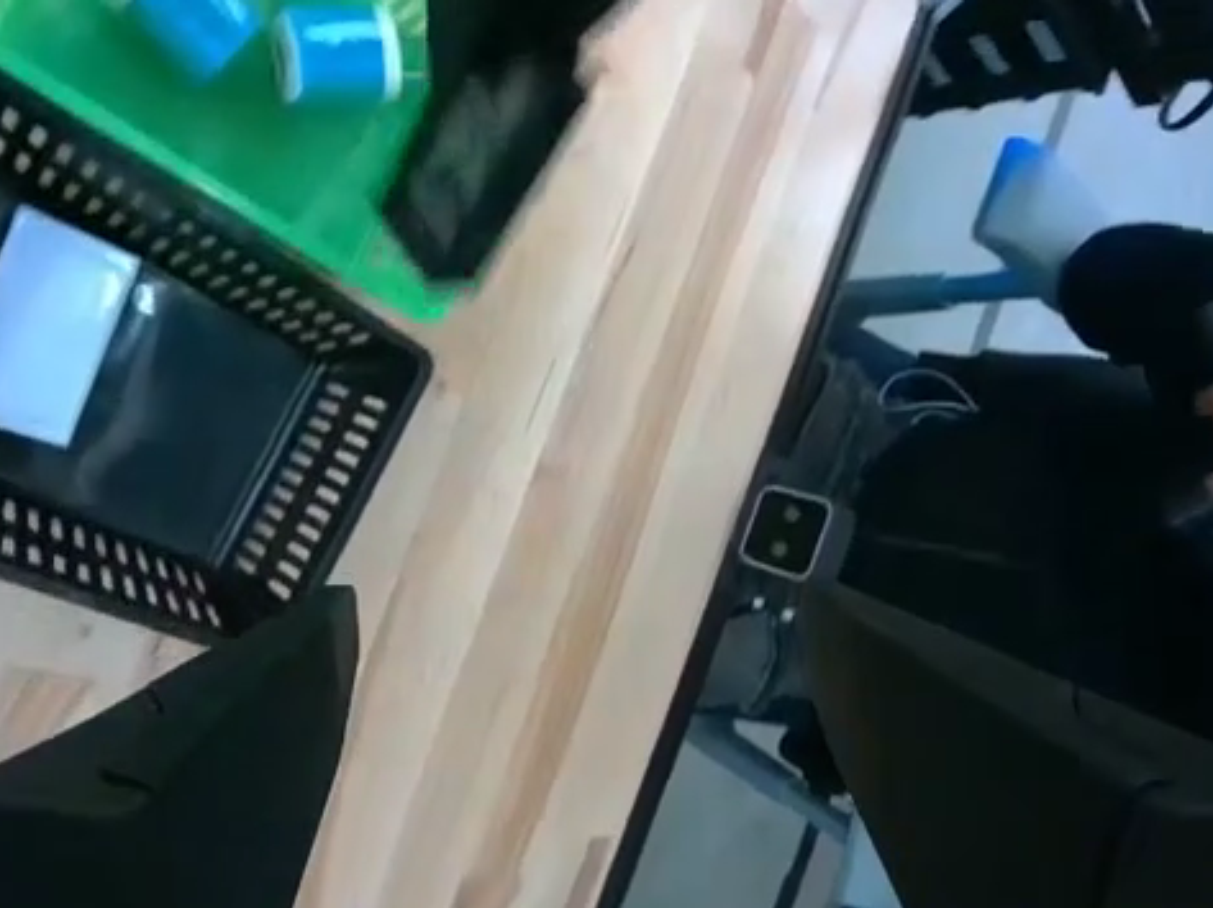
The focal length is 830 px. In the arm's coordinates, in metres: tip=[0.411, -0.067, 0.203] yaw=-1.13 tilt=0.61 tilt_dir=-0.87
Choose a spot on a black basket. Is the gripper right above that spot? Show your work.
Black basket: pixel (267, 396)
Where the gripper would land: (191, 425)
Error right in the image ~ 0.027 m
Error up in the image ~ 0.008 m
Image right, in the arm's axes = (cos(yaw), sin(yaw)) = (cos(-1.13), sin(-1.13)) = (0.427, -0.904)
Image up, in the arm's axes = (-sin(yaw), cos(yaw)) = (0.904, 0.427)
Move = error right * image right + error up * image up = 0.027 * (0.427, -0.904) + 0.008 * (0.904, 0.427) = (0.019, -0.021) m
New position = tip + move = (0.411, -0.067) + (0.019, -0.021) = (0.430, -0.088) m
Length of the move = sqrt(0.019**2 + (-0.021)**2) = 0.028 m
Lined up (within 0.02 m)? 0.028 >= 0.02, so no
